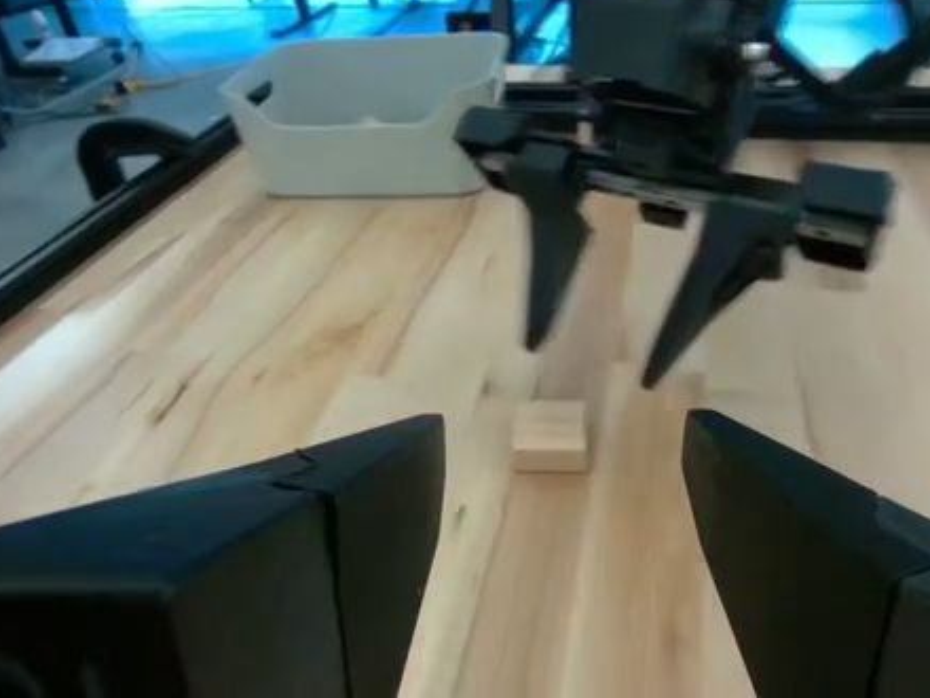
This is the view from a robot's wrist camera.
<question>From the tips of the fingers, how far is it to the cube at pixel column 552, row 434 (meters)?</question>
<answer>about 0.182 m</answer>
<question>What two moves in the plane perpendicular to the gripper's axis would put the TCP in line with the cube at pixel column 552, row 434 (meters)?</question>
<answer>right by 0.012 m / down by 0.086 m</answer>
